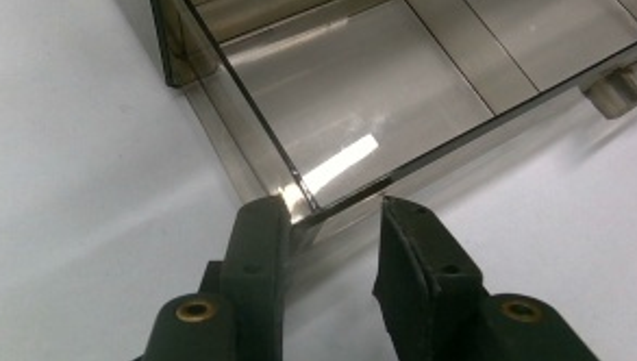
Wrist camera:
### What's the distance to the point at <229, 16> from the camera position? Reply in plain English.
The scene depth at the point at <229, 16> is 13.2 centimetres.

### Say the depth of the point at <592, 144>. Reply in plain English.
The camera sees the point at <592, 144> at a depth of 15.6 centimetres.

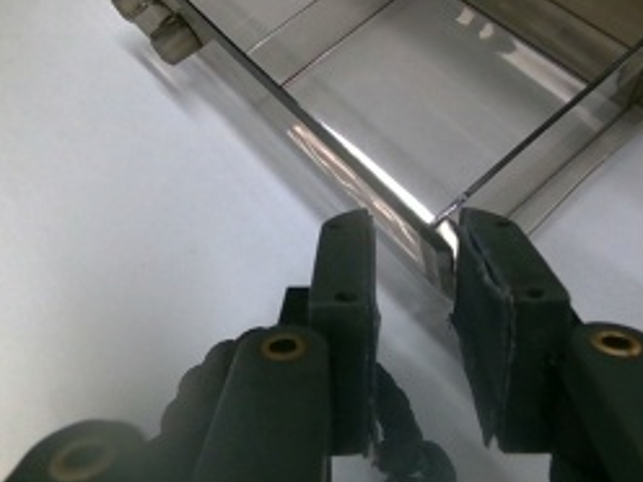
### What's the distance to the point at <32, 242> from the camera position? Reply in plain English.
The scene depth at the point at <32, 242> is 15.7 centimetres.

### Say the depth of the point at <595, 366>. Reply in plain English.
The camera sees the point at <595, 366> at a depth of 6.1 centimetres.

